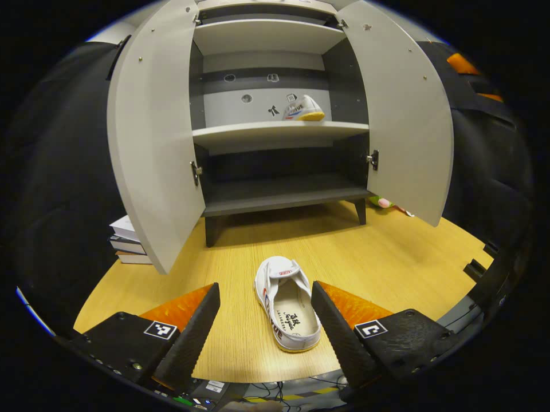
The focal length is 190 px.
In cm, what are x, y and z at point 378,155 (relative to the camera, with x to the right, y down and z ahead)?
(24.7, -13.8, 37.2)

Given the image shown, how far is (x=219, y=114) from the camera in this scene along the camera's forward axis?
0.540 meters

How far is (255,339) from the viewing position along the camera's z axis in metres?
0.207

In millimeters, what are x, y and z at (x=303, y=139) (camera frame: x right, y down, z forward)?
(93, -245, 553)

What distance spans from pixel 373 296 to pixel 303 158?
0.531 metres

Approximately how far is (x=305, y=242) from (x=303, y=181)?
0.220 m

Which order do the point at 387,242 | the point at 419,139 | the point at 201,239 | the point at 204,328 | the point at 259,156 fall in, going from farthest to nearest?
the point at 259,156 > the point at 201,239 > the point at 387,242 > the point at 419,139 > the point at 204,328

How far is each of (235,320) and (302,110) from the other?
48.0 cm

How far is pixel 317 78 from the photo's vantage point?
0.522 m

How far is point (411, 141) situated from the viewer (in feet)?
0.866

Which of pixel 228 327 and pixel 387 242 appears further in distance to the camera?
pixel 387 242

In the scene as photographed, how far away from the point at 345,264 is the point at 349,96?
54.1cm

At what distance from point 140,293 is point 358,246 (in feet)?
1.717

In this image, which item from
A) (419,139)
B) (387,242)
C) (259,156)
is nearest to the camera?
(419,139)

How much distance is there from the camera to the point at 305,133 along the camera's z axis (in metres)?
0.439

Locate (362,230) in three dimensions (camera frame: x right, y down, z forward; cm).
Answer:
(24.0, 7.5, 45.8)

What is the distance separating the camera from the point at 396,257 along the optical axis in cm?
33.6

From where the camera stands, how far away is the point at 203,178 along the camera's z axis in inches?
17.62

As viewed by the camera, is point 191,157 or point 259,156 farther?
point 259,156

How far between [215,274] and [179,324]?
0.988 ft

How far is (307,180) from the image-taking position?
55.4cm

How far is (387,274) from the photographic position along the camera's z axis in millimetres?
296

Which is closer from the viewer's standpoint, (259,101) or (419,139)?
(419,139)
